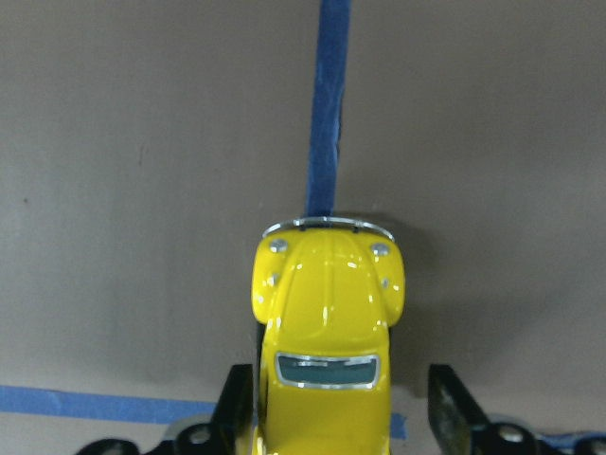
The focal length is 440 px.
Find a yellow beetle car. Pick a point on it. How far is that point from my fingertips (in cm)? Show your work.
Where the fingertips would meet: pixel (339, 386), depth ≈ 16.0 cm
Yellow beetle car: pixel (329, 272), depth ≈ 12.9 cm
Forward = object depth - fingertip depth = 12.9 - 16.0 = -3.1 cm
Right of the fingertips ≈ -0.6 cm
Down from the fingertips ≈ -4.5 cm
Total distance = √(forward² + right² + down²) = √((-3.1)² + (-0.6)² + (-4.5)²) = 5.5 cm
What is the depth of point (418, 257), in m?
0.158
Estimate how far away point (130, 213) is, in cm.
15.7
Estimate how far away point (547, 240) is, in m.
0.157
